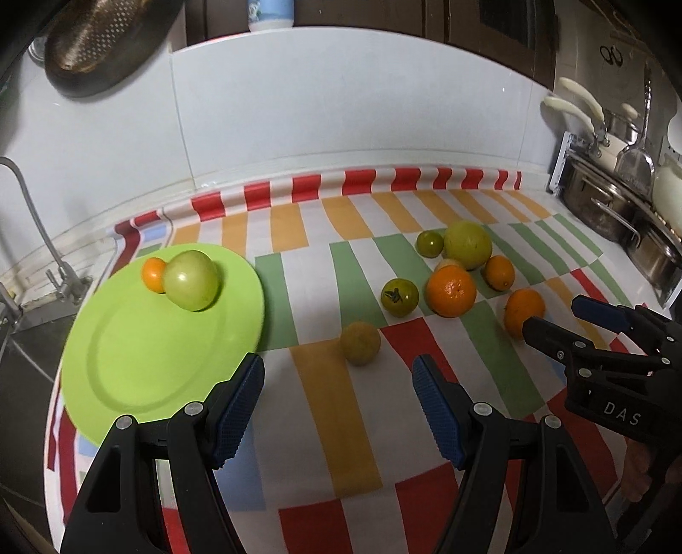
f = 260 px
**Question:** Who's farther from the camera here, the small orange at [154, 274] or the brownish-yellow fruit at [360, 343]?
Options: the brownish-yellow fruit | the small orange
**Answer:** the small orange

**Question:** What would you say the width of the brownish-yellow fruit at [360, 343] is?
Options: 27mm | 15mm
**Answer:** 27mm

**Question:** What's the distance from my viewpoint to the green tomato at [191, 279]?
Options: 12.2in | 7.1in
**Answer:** 7.1in

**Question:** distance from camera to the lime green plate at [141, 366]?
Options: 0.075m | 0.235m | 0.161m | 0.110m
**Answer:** 0.161m

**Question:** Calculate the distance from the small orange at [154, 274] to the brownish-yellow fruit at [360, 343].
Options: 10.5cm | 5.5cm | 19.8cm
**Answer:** 19.8cm

